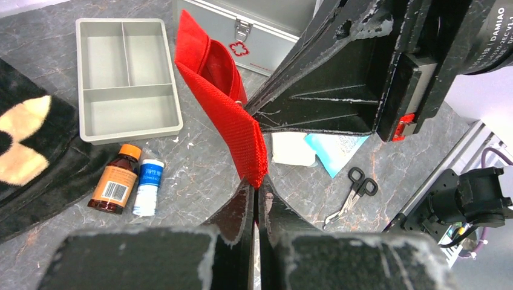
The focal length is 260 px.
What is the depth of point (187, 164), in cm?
43.3
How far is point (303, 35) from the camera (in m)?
0.14
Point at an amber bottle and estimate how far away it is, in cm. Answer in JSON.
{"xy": [114, 186], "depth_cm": 35.4}
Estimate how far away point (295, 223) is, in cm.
7.6
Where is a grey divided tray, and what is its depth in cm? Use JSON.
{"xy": [129, 106], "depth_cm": 44.1}
